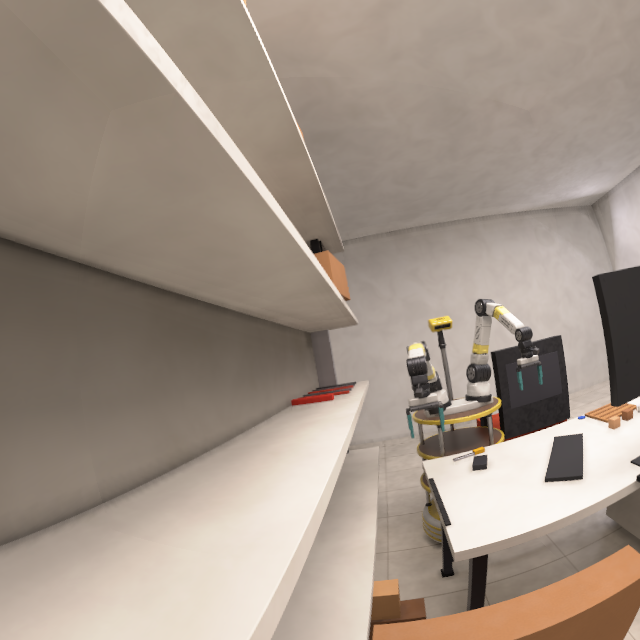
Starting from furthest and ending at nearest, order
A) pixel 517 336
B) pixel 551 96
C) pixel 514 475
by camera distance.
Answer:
pixel 551 96 → pixel 517 336 → pixel 514 475

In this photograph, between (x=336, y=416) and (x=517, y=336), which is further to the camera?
(x=517, y=336)

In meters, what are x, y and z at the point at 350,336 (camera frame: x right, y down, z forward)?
(0.454, 0.246, 4.589)

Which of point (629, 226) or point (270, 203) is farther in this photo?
point (629, 226)

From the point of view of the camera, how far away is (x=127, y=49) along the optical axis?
5.40 inches

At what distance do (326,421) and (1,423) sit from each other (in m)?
0.912

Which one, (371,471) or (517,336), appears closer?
(517,336)

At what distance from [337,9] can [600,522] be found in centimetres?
334.2

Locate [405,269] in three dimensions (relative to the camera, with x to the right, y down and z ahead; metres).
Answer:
(1.297, -0.766, 4.534)

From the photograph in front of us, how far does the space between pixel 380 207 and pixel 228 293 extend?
336.3 cm

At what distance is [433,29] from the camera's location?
3.996ft

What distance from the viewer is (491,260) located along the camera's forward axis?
428.3 cm

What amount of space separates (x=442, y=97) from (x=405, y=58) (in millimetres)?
549

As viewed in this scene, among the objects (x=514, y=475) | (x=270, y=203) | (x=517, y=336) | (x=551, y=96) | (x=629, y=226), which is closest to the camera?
(x=270, y=203)

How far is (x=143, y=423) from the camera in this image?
0.559m

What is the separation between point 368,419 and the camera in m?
4.407

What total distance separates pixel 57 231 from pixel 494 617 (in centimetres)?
109.5

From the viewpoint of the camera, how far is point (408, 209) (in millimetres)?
3922

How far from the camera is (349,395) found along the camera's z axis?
63.81 inches

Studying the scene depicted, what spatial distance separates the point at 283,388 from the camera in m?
1.527

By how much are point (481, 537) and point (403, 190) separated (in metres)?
3.532

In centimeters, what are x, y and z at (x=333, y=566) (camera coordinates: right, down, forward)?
(4.8, 88.1, 86.2)

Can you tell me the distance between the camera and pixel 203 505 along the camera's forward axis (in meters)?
0.406
